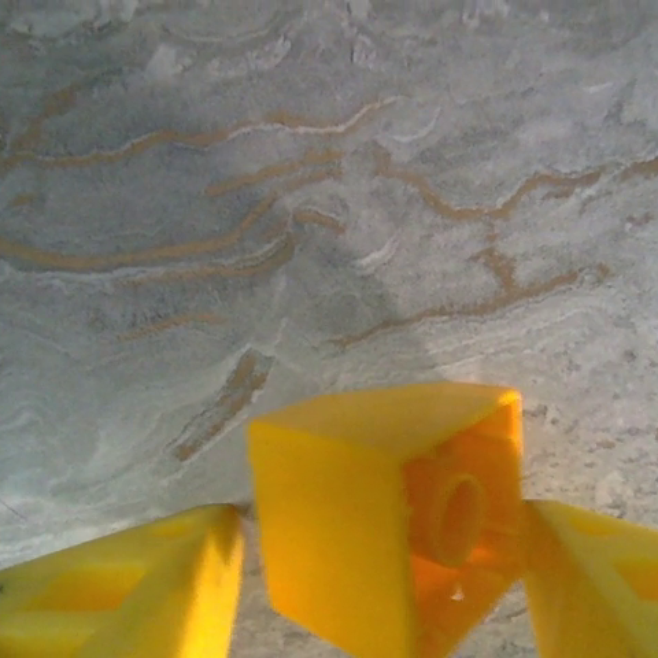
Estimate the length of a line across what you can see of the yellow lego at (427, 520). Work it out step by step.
True size ≈ 4.0 cm
Edges: (259, 520), (520, 520)
Size in pixels = 520 - 259 = 261 px
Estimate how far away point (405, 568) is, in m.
0.065
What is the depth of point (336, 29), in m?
0.084
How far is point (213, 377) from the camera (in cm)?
9.2
